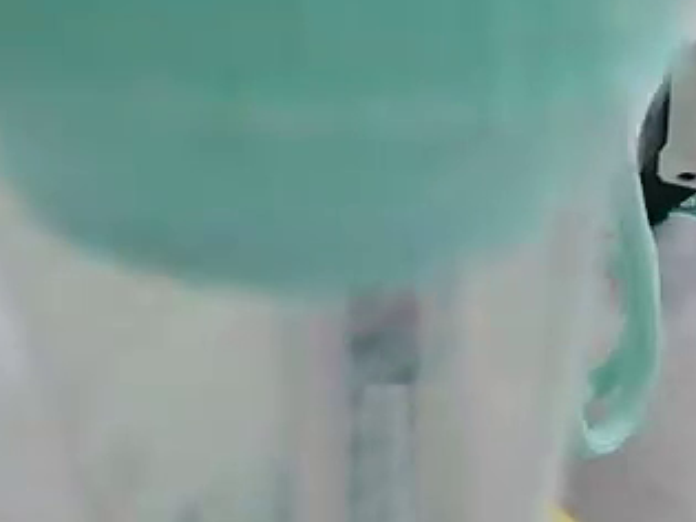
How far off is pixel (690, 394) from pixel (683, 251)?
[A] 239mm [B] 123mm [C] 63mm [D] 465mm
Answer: C
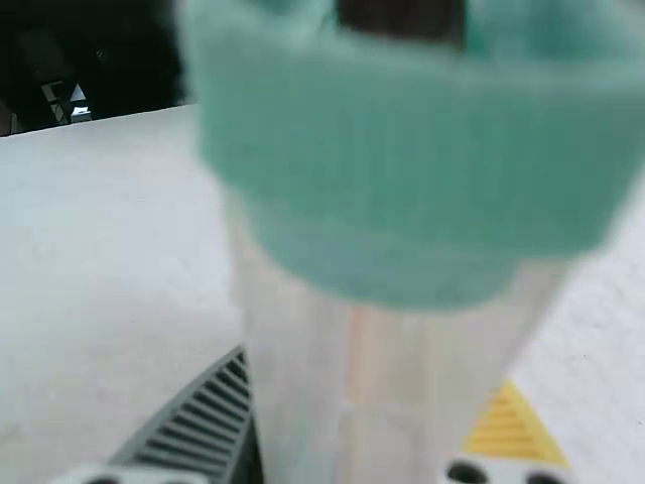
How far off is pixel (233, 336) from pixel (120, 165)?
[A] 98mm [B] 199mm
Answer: B
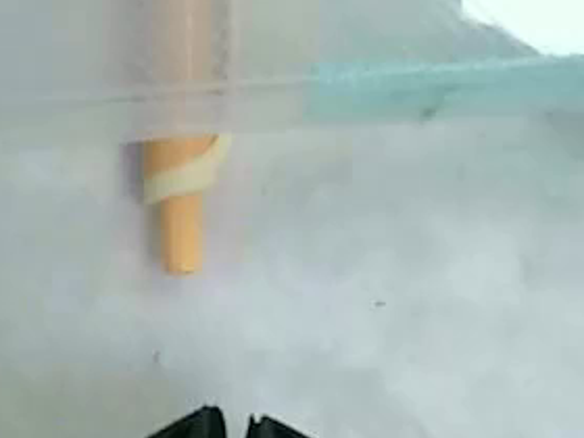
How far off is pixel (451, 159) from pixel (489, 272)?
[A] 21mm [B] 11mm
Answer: A
